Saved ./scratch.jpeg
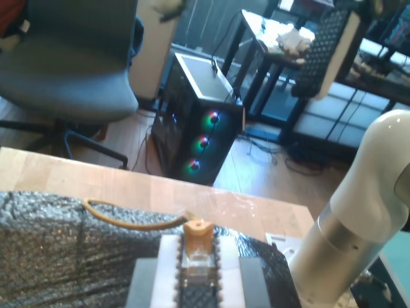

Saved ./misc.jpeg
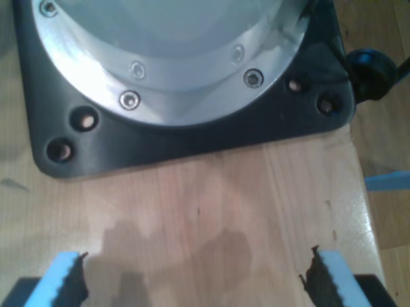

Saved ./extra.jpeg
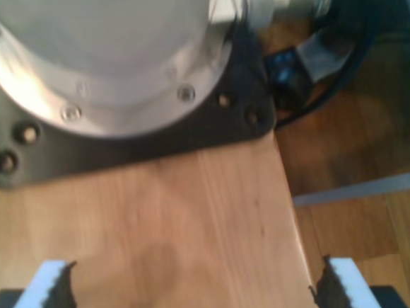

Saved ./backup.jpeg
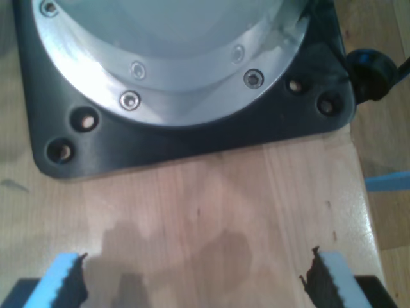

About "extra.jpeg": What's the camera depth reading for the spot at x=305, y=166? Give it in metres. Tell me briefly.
1.02m.
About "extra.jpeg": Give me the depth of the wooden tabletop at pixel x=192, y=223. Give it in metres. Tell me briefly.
0.21m or so.
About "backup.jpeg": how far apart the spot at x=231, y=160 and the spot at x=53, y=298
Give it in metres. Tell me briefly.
Around 0.10m.
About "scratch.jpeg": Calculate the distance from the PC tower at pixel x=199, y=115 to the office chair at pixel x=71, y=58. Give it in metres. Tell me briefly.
Somewhere around 0.53m.
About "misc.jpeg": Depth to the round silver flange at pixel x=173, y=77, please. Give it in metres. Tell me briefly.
I'd estimate 0.12m.
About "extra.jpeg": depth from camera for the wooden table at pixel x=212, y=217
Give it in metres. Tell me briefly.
Approximately 0.21m.
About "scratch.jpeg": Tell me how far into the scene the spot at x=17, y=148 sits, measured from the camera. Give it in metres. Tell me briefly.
Its depth is about 1.68m.
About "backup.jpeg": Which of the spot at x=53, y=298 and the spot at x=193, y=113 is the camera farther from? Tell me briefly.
The spot at x=193, y=113 is farther.
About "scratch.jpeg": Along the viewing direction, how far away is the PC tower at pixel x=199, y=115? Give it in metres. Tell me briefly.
Roughly 1.59m.
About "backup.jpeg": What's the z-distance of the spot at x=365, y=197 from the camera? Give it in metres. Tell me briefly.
About 0.18m from the camera.
